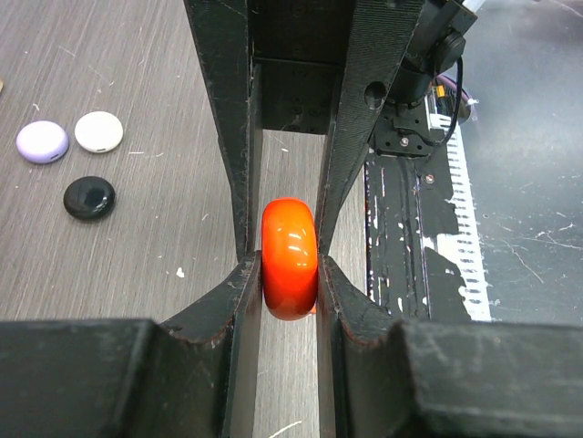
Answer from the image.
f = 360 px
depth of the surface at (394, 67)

4.9 inches

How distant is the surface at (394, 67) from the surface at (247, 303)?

3.7 inches

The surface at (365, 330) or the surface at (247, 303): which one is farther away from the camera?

the surface at (247, 303)

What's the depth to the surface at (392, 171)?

16.9 inches

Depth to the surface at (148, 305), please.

13.4 inches

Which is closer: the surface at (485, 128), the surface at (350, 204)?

the surface at (350, 204)

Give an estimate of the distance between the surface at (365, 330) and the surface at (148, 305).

12.4 inches

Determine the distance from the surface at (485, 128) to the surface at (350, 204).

8.9 inches

